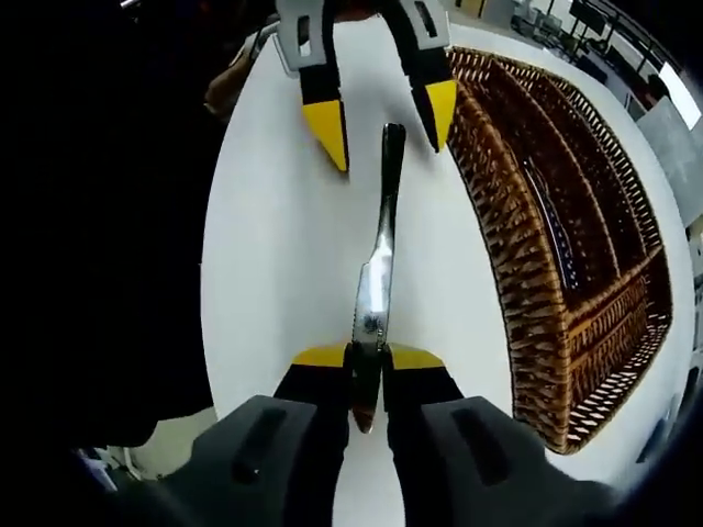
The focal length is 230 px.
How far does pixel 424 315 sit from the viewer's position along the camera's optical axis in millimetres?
130

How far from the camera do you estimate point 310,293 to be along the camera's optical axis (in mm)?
136

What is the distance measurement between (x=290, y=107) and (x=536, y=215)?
0.228m

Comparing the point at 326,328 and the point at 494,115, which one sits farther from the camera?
the point at 494,115

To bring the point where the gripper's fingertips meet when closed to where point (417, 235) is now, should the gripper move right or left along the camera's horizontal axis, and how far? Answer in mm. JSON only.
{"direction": "right", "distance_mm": 24}

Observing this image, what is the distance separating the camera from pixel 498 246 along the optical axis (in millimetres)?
131

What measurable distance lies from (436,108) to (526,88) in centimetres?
22.2

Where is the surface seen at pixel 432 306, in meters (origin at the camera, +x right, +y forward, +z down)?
(0.042, 0.132, 0.037)

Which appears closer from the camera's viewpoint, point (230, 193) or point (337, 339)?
point (337, 339)

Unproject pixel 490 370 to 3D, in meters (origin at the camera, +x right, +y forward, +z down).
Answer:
(0.081, 0.116, 0.080)

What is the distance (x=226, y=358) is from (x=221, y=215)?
0.349 ft

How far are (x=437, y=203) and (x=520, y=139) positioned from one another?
0.124 m

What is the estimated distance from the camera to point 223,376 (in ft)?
0.384

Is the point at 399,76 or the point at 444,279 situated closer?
the point at 444,279

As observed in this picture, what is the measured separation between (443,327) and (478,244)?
2.39 inches

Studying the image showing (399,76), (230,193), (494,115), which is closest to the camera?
(230,193)

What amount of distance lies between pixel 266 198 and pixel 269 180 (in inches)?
0.63

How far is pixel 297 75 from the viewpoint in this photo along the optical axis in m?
0.103

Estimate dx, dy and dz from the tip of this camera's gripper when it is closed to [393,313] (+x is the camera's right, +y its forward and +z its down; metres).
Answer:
(0.007, 0.004, -0.015)

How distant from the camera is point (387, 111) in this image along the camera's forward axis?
18.9cm

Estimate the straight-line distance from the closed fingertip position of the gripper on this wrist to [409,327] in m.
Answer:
0.017

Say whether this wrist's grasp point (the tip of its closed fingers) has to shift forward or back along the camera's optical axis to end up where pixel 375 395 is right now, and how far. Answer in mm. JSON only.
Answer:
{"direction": "back", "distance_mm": 20}

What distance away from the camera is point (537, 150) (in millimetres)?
153

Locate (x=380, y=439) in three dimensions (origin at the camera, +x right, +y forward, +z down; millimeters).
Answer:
(11, 104, 118)

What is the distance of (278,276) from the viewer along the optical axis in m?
0.140

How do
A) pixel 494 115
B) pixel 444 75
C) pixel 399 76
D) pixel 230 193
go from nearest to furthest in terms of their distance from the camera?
pixel 444 75
pixel 230 193
pixel 494 115
pixel 399 76

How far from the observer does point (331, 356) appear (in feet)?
0.290
